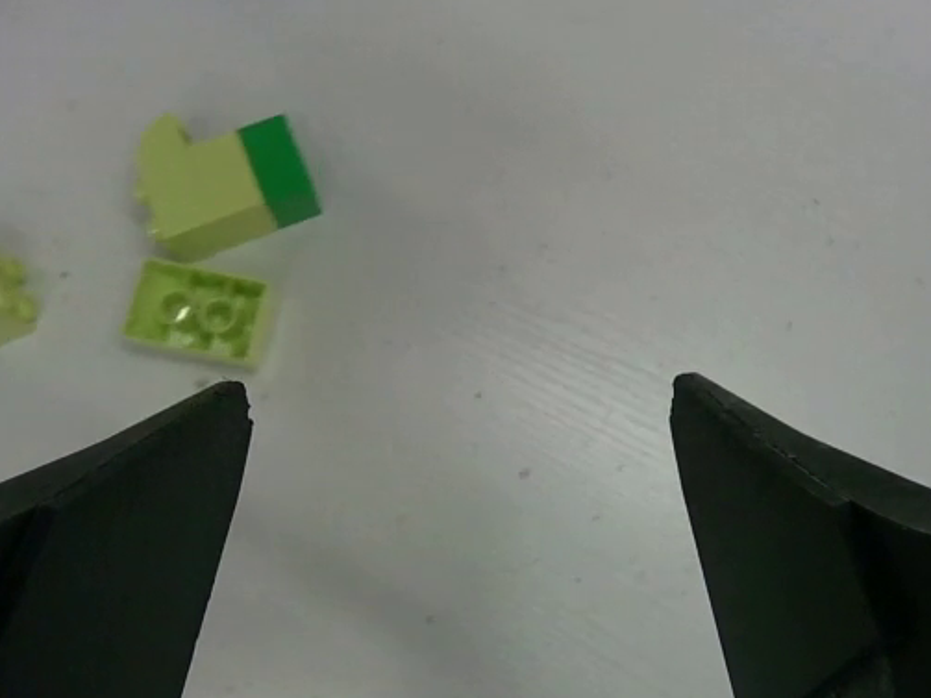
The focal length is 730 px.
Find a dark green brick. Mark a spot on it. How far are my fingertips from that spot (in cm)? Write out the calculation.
Where the fingertips would meet: pixel (459, 394), depth ≈ 14.9 cm
Dark green brick: pixel (285, 184), depth ≈ 27.1 cm
Forward = object depth - fingertip depth = 27.1 - 14.9 = 12.2 cm
Right of the fingertips ≈ -6.8 cm
Down from the fingertips ≈ -6.2 cm
Total distance = √(forward² + right² + down²) = √(12.2² + (-6.8)² + (-6.2)²) = 15.3 cm
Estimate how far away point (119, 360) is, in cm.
27.9
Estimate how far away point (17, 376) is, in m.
0.27
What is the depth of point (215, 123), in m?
0.31
